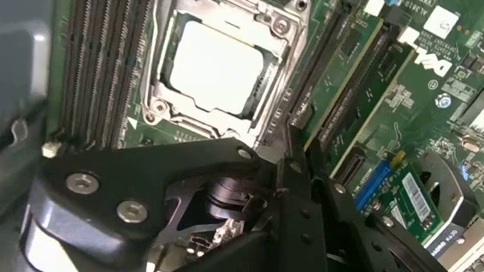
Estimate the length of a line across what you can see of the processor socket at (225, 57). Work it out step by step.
Physical size ≈ 7.5 cm
Edge pixels: (153, 41), (291, 72)
Size in pixels = √((291 − 153)² + (72 − 41)²) = 141 px
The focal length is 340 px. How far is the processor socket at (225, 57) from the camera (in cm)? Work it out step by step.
Depth = focal length × physical size ÷ size in pixels = 340 × 7.5 ÷ 141 = 18.1 cm
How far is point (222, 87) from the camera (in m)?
0.186
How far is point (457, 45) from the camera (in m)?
0.172
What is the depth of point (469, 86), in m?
0.182
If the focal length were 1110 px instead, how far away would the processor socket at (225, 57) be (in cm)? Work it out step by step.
Depth = focal length × physical size ÷ size in pixels = 1110 × 7.5 ÷ 141 = 59.0 cm
